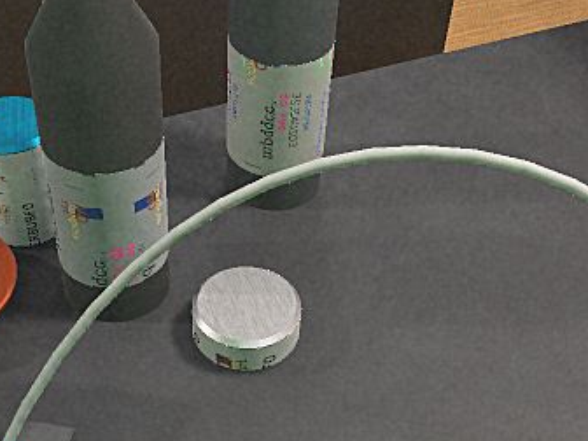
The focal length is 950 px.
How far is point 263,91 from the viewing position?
2.542ft

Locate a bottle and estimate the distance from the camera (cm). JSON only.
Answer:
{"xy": [100, 126], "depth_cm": 62.1}

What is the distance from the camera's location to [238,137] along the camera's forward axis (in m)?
0.822

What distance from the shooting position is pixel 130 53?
23.73 inches

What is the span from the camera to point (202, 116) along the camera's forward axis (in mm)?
958

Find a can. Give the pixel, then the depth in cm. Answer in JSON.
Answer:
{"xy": [9, 170], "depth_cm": 74.6}

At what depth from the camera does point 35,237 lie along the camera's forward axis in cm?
80.0
